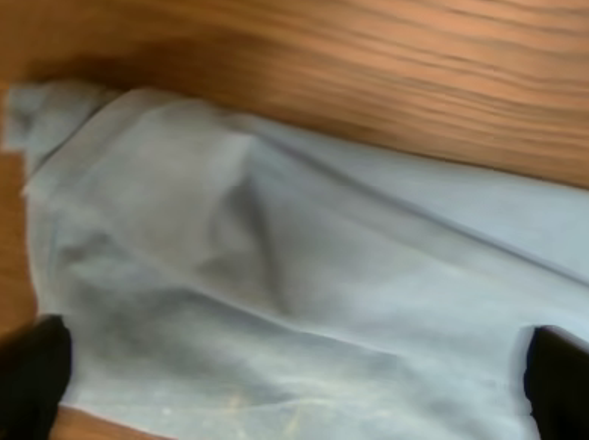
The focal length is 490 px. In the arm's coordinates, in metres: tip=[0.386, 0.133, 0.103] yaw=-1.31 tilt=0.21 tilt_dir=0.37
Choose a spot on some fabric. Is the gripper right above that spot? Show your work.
Fabric: at (297, 278)
Where the gripper would land: (305, 185)
Offset right in the picture ~ -0.003 m
Offset up in the picture ~ -0.043 m
Picture right, in the arm's axes = (cos(yaw), sin(yaw)) = (cos(-1.31), sin(-1.31)) = (0.258, -0.966)
Picture up, in the arm's axes = (-sin(yaw), cos(yaw)) = (0.966, 0.258)
Move = offset right * picture right + offset up * picture up = -0.003 * (0.258, -0.966) + (-0.043) * (0.966, 0.258) = (-0.042, -0.008) m
New position = tip + move = (0.386, 0.133) + (-0.042, -0.008) = (0.344, 0.125) m
Distance to move = sqrt((-0.042)**2 + (-0.008)**2) = 0.043 m
Lined up (within 0.02 m)? 0.043 >= 0.02, so no
